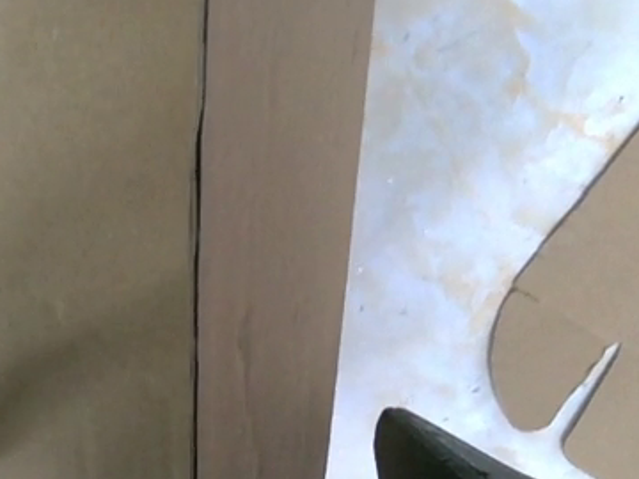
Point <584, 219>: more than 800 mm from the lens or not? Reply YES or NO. NO
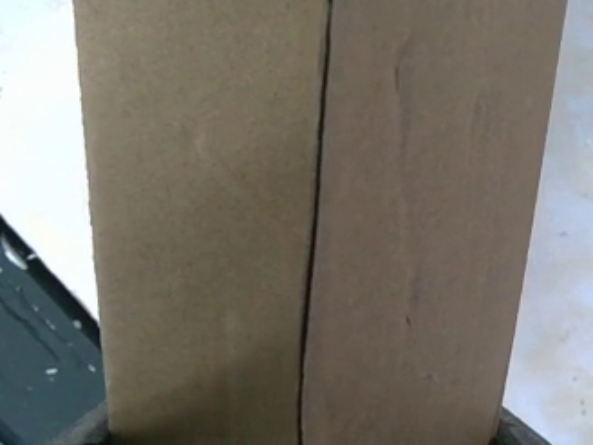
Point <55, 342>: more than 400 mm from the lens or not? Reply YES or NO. NO
